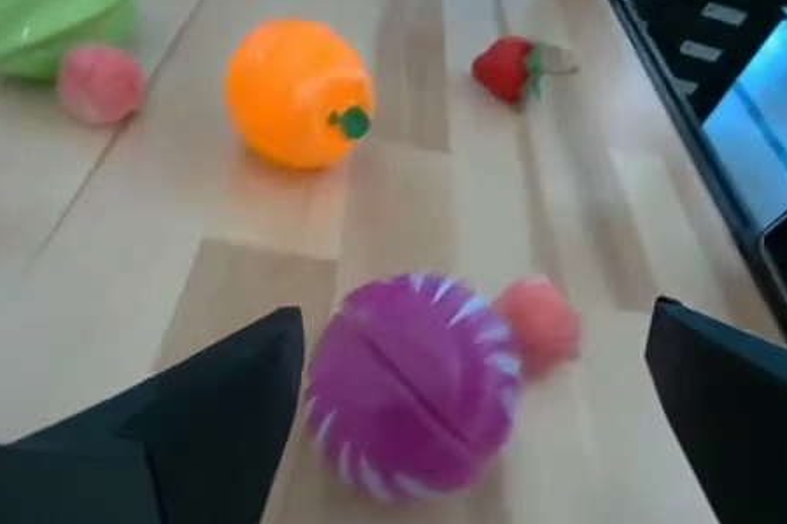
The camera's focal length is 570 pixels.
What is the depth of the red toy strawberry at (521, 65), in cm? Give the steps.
Actual span ≈ 3.7 cm
Opposite edges: (490, 92), (545, 46)
Apparent span = √((545 - 490)² + (92 - 46)²) = 72 px
Distance from the camera = focal length × actual span / apparent span = 570 × 3.7 / 72 = 29.3 cm
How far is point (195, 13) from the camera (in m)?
0.284
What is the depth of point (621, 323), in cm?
21.6
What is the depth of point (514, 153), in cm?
27.3
